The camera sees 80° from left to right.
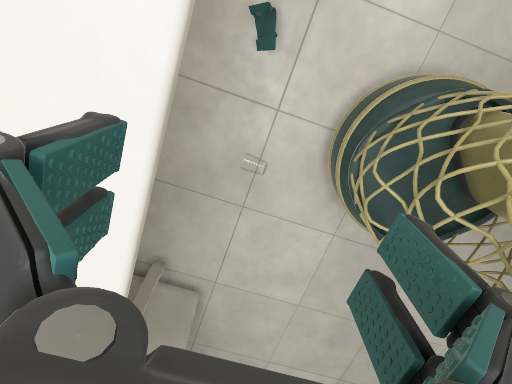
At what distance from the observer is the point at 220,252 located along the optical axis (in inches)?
51.59

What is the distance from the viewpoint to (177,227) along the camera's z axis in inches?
49.77

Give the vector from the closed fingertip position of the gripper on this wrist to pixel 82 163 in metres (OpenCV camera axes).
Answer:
(-0.048, -0.021, -0.040)

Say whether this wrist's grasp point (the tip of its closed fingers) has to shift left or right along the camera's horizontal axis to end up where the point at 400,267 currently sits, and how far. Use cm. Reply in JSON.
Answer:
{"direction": "right", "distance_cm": 5.7}

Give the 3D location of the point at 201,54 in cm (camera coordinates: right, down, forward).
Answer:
(-18.0, -45.5, 100.7)

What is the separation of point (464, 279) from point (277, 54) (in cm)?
103.4

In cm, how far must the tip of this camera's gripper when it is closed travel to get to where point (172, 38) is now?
28.0

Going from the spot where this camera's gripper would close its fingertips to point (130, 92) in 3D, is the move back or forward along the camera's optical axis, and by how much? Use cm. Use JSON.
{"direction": "forward", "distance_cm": 21.9}

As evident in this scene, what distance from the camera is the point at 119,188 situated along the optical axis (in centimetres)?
39.4

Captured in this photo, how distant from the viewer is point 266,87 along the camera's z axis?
1.045m

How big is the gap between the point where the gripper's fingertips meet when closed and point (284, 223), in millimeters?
1136

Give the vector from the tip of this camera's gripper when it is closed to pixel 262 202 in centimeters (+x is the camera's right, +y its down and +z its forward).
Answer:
(2.8, 2.9, 108.7)

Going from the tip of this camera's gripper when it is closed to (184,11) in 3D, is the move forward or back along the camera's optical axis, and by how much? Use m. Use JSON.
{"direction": "forward", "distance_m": 0.192}

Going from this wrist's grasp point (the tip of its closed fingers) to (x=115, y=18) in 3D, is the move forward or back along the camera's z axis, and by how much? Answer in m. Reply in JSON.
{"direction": "forward", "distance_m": 0.190}

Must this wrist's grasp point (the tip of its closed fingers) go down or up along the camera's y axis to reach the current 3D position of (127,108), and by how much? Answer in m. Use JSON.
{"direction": "up", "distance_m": 0.110}

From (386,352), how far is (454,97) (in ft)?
3.052

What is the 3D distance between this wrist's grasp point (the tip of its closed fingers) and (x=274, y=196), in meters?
1.079

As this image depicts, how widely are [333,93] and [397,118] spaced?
28.1 cm

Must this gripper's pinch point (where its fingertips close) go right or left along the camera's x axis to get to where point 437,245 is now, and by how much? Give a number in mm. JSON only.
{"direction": "right", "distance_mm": 64}

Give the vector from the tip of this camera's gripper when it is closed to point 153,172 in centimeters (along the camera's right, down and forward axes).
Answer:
(-13.2, -3.8, 27.0)
